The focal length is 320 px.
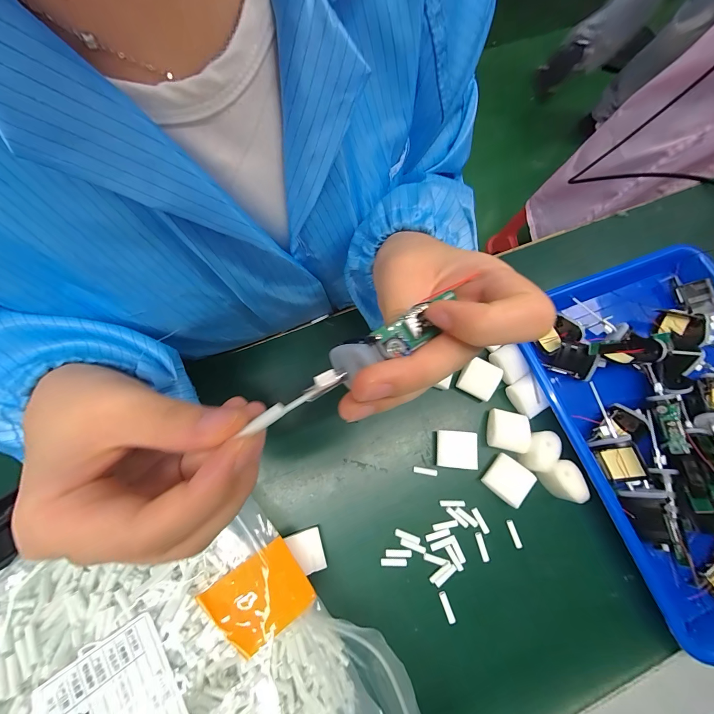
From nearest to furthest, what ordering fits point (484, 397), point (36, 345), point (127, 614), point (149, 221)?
point (149, 221) < point (36, 345) < point (127, 614) < point (484, 397)

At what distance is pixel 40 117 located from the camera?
4.20 inches

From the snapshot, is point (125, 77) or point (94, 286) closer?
point (125, 77)

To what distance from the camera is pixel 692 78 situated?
0.563 metres

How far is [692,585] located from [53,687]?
482 mm

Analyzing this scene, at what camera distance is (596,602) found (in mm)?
286

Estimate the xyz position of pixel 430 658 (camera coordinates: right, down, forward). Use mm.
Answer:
(61, 250, 261)

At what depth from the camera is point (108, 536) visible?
94 millimetres

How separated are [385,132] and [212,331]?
0.600ft

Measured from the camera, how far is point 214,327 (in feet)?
0.793

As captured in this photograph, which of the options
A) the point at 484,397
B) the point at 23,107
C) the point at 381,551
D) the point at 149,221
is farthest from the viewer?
the point at 484,397

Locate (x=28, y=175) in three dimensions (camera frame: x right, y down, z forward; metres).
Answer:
(-0.136, -0.075, 0.130)

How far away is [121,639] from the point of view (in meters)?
0.204

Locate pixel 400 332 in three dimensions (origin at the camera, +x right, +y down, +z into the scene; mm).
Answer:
(16, -9, 117)

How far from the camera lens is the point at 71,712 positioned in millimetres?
182

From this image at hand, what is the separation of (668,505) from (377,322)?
294 millimetres

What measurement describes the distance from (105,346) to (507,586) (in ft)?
1.203

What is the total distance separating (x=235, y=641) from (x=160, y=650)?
1.89 inches

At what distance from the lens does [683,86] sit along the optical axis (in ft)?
1.901

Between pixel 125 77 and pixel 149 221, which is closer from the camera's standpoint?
pixel 125 77

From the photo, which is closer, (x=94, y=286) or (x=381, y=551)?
(x=94, y=286)

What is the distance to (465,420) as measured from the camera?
1.041 ft

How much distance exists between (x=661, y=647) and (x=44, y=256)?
0.530 m
